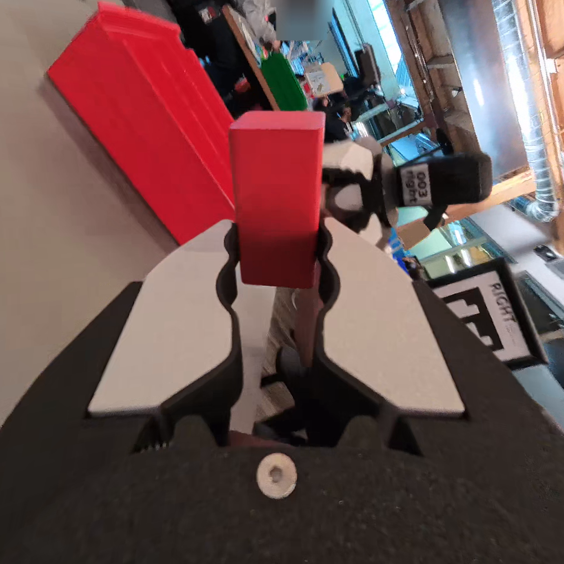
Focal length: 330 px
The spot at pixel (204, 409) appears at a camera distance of 2.9 in.
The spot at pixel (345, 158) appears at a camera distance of 9.1 in.
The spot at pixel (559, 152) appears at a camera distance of 134.2 in.
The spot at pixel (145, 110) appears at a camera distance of 13.1 in.
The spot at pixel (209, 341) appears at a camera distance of 3.0 in.
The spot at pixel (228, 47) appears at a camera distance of 71.6 in.
